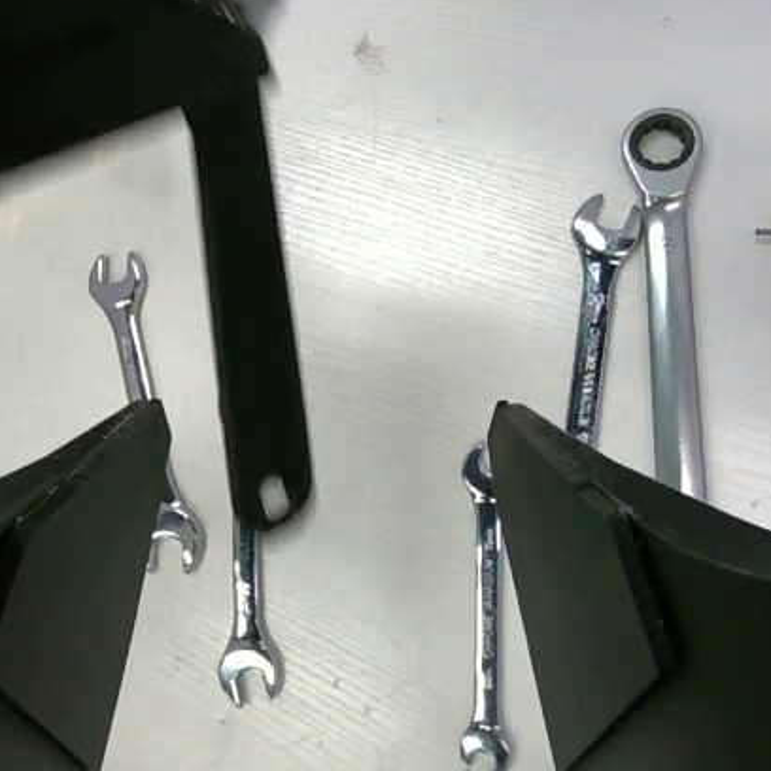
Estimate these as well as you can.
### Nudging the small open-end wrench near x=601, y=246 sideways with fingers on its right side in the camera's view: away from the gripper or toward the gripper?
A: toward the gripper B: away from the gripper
A

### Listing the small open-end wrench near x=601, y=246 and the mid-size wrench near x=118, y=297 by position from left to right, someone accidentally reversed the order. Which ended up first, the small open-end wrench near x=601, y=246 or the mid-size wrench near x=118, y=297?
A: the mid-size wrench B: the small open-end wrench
B

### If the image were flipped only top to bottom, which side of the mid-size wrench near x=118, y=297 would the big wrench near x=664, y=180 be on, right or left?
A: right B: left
A

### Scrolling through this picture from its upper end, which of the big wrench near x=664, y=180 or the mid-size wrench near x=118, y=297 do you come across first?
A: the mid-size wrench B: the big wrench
B

